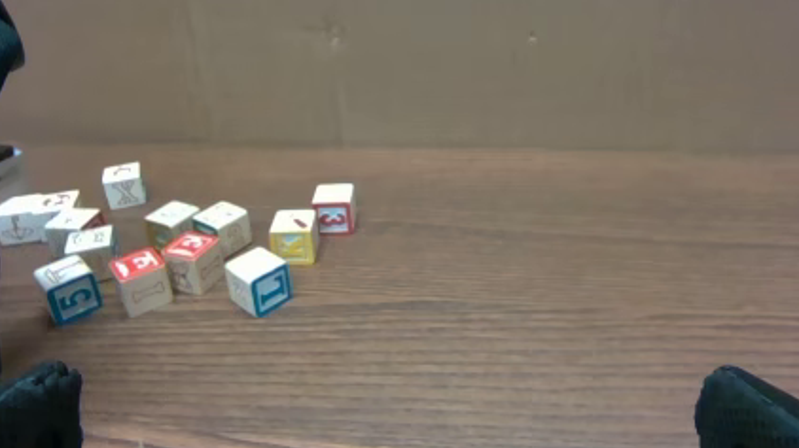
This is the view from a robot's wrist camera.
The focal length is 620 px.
How far must the jaws travel forward to reach the level of the A-lettered cube at pixel (139, 269) (inches)?

10.5

how far is the animal cube at pixel (256, 271) away from the gripper tips
(in inches)

12.5

In the approach direction, what's the distance between the fingertips and the lettered cube at pixel (294, 224) (inches)?

12.6

Which way should the end effector shift to line up with the A-lettered cube at pixel (139, 269), left or right?

left

Is the lettered cube at pixel (294, 224) on the left or right of the gripper as seen in the photo?

left

